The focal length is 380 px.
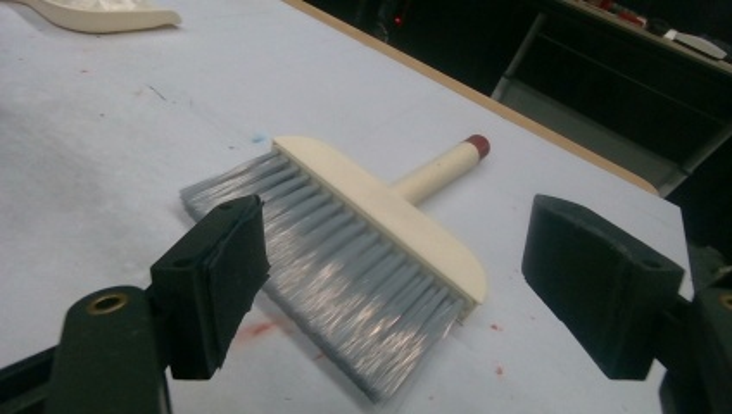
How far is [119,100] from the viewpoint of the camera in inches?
10.31

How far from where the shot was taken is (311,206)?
217 millimetres

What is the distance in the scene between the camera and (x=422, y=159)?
12.62 inches

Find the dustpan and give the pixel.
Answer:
(104,14)

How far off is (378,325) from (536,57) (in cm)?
164.4

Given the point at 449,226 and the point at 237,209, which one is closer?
the point at 237,209

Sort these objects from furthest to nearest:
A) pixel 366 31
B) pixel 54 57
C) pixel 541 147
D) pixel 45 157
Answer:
pixel 366 31 > pixel 541 147 > pixel 54 57 > pixel 45 157

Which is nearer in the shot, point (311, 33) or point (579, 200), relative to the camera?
point (579, 200)

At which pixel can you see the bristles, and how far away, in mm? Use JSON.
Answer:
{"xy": [359, 282], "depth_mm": 192}

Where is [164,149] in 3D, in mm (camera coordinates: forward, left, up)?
(238, 128, 37)

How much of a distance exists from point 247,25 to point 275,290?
1.198 ft

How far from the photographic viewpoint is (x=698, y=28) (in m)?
1.41

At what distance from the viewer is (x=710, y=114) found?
129.0 cm

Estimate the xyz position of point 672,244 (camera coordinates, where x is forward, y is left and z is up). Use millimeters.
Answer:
(343, -283, -35)

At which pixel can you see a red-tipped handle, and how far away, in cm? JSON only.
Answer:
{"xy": [449, 163], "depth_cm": 28.9}

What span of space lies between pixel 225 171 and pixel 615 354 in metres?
0.22

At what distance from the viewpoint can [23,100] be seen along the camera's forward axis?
23.4 cm

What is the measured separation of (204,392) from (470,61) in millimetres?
1846

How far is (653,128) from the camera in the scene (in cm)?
140.2

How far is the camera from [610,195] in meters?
0.38
